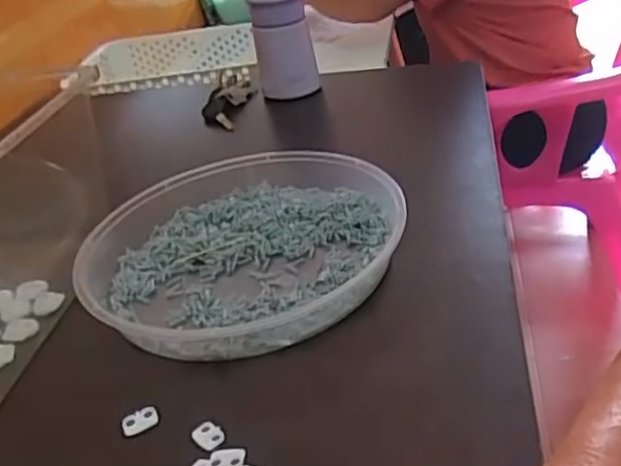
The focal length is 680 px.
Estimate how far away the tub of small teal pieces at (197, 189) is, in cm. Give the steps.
Endpoints: (75, 297), (406, 213)
Actual size ≈ 25.5 cm
Apparent size = √((406 − 75)² + (297 − 213)²) = 341 px
Distance = focal length × actual size / apparent size = 680 × 25.5 / 341 = 50.9 cm
